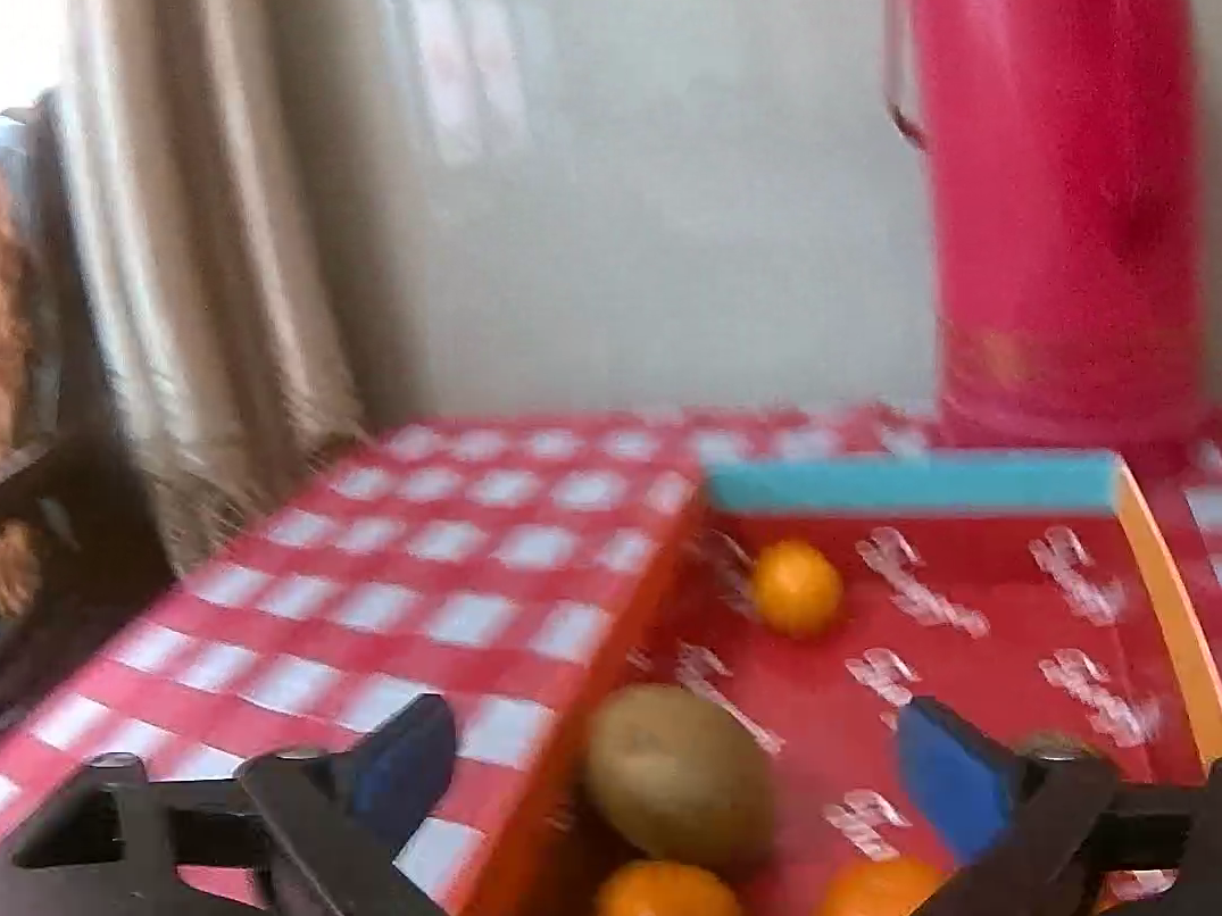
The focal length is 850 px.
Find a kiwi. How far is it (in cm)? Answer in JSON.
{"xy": [683, 783], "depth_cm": 19.8}
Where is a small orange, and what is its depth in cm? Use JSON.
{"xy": [653, 901], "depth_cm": 18.3}
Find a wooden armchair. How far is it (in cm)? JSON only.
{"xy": [65, 511], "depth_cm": 60.9}
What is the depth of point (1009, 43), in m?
0.301
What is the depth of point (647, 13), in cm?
48.5
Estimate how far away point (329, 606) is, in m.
0.393
